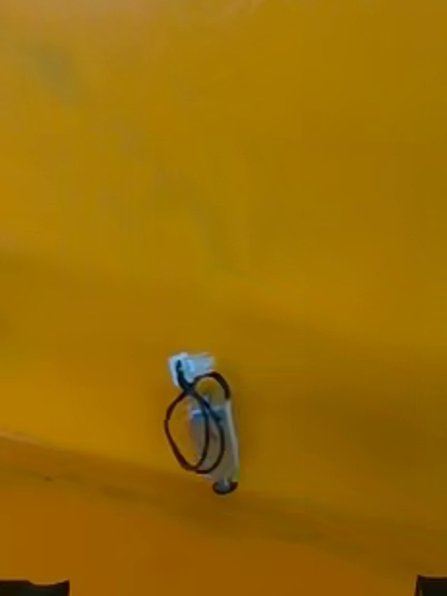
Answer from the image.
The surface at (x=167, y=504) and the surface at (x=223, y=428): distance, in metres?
Around 0.025 metres

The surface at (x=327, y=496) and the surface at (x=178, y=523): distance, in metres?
Around 0.043 metres

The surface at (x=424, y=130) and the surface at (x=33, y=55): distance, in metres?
Around 0.092 metres

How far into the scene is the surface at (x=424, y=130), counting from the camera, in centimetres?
Around 17.6 centimetres

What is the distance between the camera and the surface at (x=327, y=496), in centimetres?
Around 21.7 centimetres

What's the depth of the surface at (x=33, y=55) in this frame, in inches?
Around 6.8 inches

